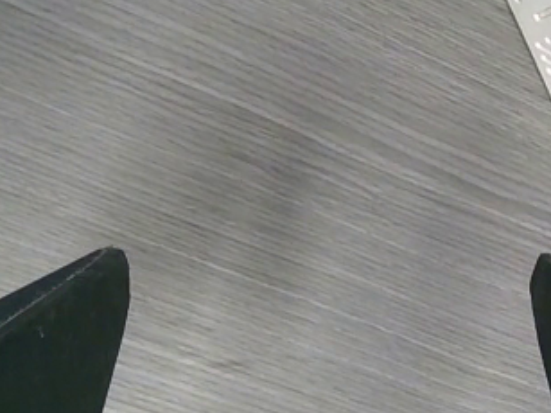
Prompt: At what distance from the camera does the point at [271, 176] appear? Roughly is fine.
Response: Seen from the camera, the point at [271, 176] lies at a depth of 0.29 m.

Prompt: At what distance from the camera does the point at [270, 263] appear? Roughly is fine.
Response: Seen from the camera, the point at [270, 263] lies at a depth of 0.29 m.

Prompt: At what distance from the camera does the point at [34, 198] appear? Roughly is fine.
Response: Seen from the camera, the point at [34, 198] lies at a depth of 0.28 m.

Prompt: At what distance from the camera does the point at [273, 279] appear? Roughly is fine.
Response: Seen from the camera, the point at [273, 279] lies at a depth of 0.29 m.

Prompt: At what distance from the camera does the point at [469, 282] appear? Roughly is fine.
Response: Seen from the camera, the point at [469, 282] lies at a depth of 0.31 m.

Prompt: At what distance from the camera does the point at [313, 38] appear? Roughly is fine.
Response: Seen from the camera, the point at [313, 38] lies at a depth of 0.29 m.

